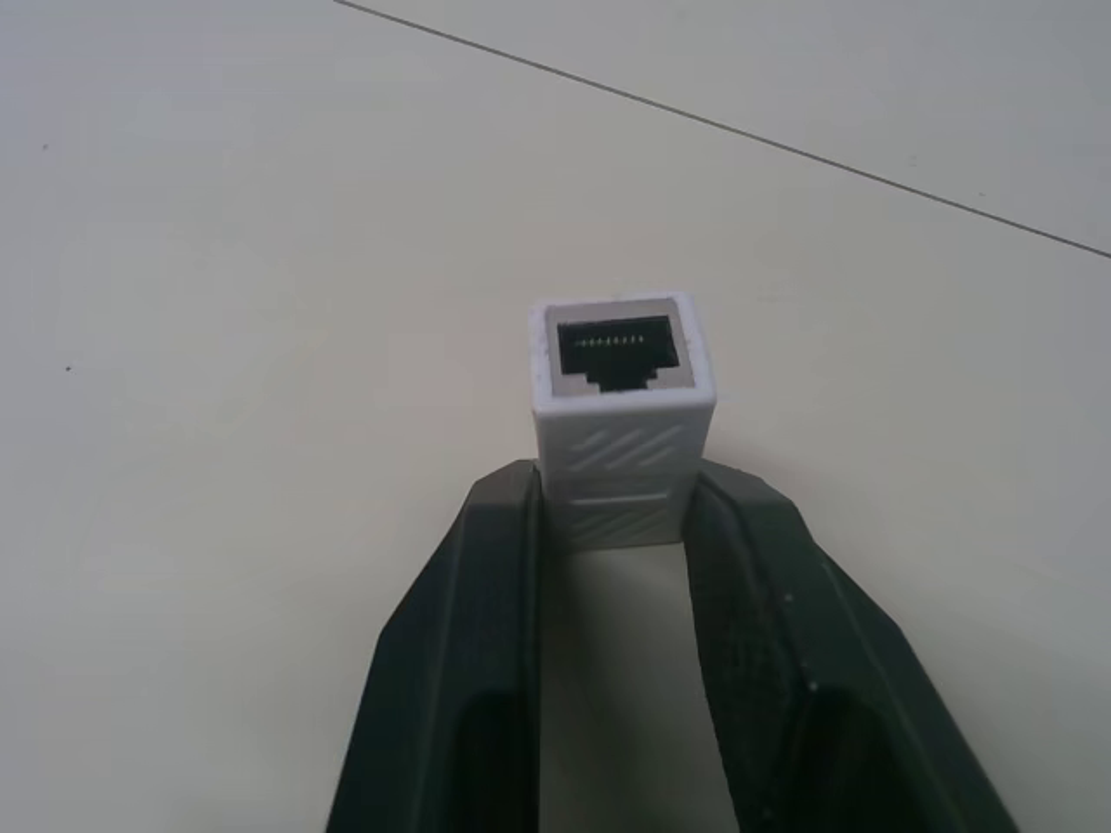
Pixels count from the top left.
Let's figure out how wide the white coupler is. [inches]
0.8
